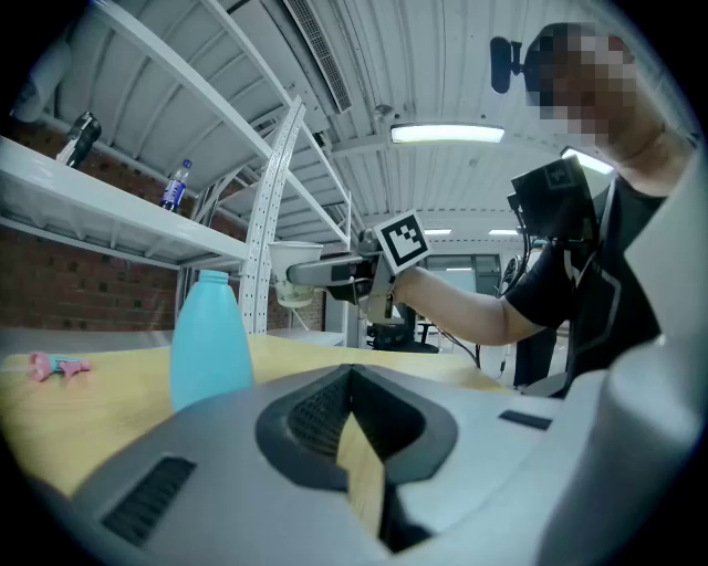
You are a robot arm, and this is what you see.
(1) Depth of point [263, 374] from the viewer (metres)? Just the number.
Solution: 0.227
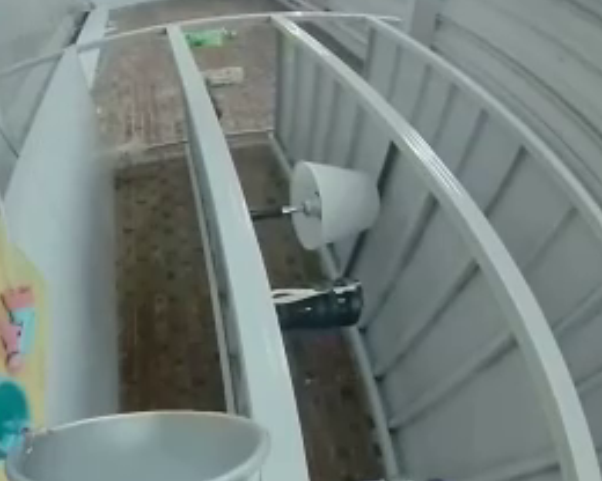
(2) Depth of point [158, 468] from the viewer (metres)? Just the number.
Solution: 0.083
